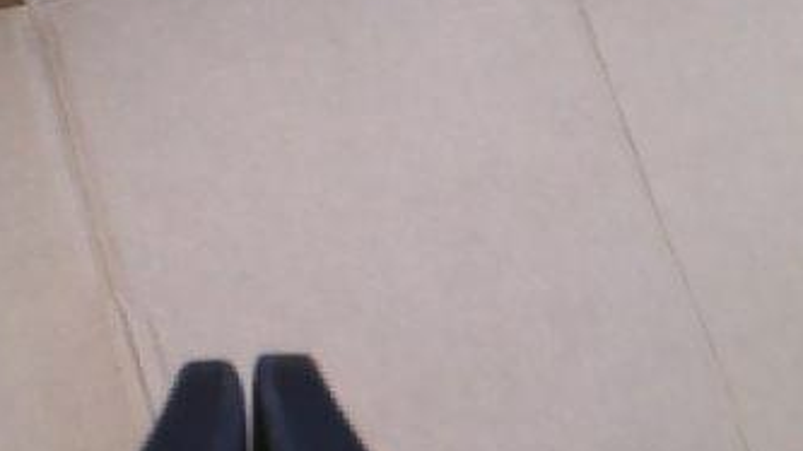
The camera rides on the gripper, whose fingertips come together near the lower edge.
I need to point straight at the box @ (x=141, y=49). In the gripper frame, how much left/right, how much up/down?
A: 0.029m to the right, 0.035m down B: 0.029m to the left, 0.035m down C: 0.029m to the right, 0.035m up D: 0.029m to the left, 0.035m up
B
